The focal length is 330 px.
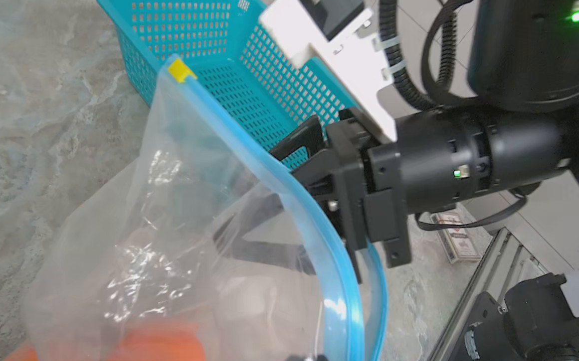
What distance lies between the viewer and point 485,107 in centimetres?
18.3

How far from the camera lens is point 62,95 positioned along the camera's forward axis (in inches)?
16.71

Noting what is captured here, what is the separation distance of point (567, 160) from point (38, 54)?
567 millimetres

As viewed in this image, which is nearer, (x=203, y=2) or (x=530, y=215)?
(x=203, y=2)

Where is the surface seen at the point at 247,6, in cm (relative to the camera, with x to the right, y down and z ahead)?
(-6.8, -27.1, 55.9)

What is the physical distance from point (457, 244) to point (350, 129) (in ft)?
1.51

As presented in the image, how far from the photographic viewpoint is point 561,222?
60.2cm

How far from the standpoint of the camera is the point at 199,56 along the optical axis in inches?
22.11

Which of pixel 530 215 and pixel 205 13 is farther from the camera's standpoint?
pixel 530 215

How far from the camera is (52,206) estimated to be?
0.34 metres

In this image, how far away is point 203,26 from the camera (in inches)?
21.06

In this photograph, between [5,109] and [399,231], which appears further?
[5,109]

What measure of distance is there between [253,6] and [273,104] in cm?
15.3

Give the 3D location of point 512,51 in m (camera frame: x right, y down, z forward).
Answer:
(0.103, -0.056, 0.147)

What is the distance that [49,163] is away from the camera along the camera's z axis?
369 millimetres

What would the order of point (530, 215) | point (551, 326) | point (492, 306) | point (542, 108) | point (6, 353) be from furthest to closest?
point (530, 215) > point (492, 306) > point (551, 326) > point (6, 353) > point (542, 108)

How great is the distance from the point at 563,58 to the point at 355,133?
0.10 meters

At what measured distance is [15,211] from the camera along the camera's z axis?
329mm

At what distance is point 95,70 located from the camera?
47.0cm

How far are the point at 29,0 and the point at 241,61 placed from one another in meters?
0.31

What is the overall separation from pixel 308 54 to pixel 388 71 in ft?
0.14

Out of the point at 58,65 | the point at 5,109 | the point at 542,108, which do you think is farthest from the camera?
the point at 58,65

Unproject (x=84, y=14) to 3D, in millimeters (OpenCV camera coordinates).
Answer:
(-310, -237, 528)
